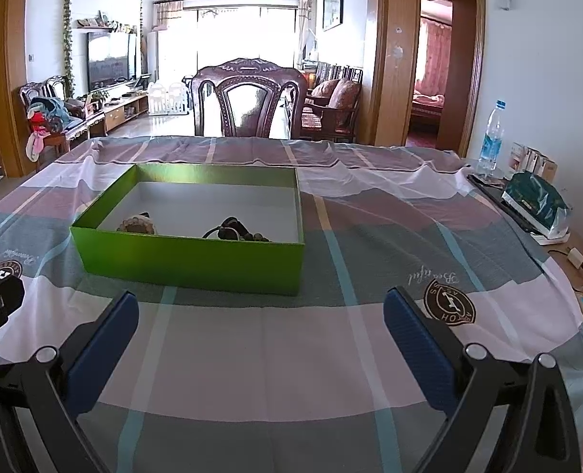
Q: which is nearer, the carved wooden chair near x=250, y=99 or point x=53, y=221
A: It's point x=53, y=221.
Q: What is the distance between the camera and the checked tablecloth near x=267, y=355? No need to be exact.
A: It's 27 centimeters away.
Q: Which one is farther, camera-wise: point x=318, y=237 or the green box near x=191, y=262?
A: Point x=318, y=237 is farther.
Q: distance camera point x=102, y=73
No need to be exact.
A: I'd say 332 centimeters.
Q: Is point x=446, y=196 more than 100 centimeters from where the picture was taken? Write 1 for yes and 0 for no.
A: 0
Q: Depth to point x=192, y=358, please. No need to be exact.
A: 25 centimeters from the camera.
